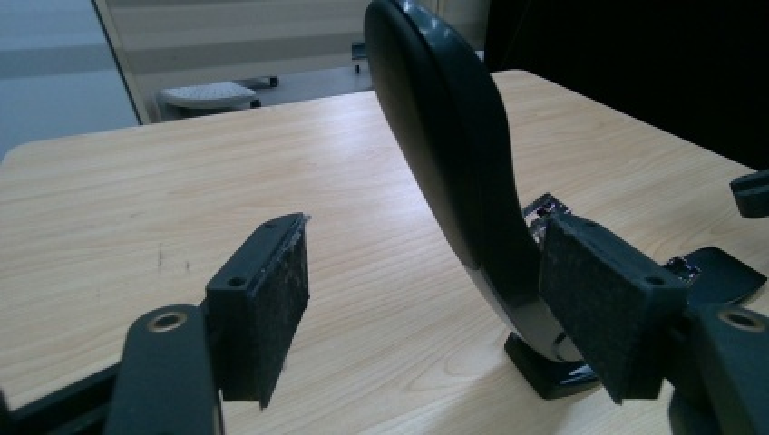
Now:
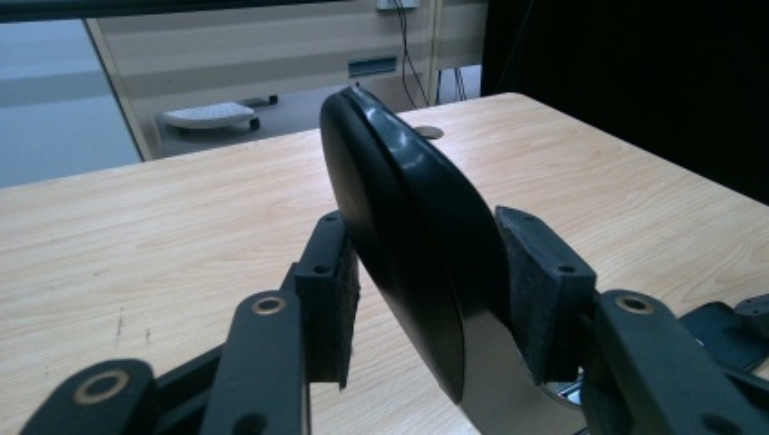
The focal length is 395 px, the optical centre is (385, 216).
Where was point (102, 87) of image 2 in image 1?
[106, 61]
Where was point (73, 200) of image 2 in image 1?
[101, 153]
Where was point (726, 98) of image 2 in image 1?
[722, 85]
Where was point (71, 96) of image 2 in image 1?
[76, 69]
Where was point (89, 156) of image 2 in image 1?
[93, 131]
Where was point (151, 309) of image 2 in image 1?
[188, 245]
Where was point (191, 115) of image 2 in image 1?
[192, 94]
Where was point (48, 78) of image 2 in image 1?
[53, 50]
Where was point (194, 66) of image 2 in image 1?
[199, 43]
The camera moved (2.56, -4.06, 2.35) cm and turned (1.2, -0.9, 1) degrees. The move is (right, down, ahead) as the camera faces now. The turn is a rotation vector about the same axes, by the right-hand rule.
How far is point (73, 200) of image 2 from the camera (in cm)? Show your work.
In image 1: (101, 153)
Lens distortion: small
Without the rotation = (101, 153) rotated by (-1.2, 0.9, -1) degrees = (110, 167)
Parallax in x = 110 - 73 = 37 px
Pixels from centre = 110 - 385 = -275 px
Depth = (focal length · move right - pixels from centre · move ahead) / parallax = (395 · 2.56 - (-275) · 2.35) / 37 = (1011.2 - (-646.25)) / 37 = 1657.45 / 37 = 44.8 cm
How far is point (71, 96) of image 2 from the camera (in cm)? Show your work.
In image 1: (76, 69)
Lens distortion: small
Without the rotation = (76, 69) rotated by (-1.2, 0.9, -1) degrees = (86, 85)
Parallax in x = 86 - 71 = 15 px
Pixels from centre = 86 - 385 = -299 px
Depth = (focal length · move right - pixels from centre · move ahead) / parallax = (395 · 2.56 - (-299) · 2.35) / 15 = (1011.2 - (-702.65)) / 15 = 1713.85 / 15 = 114.3 cm
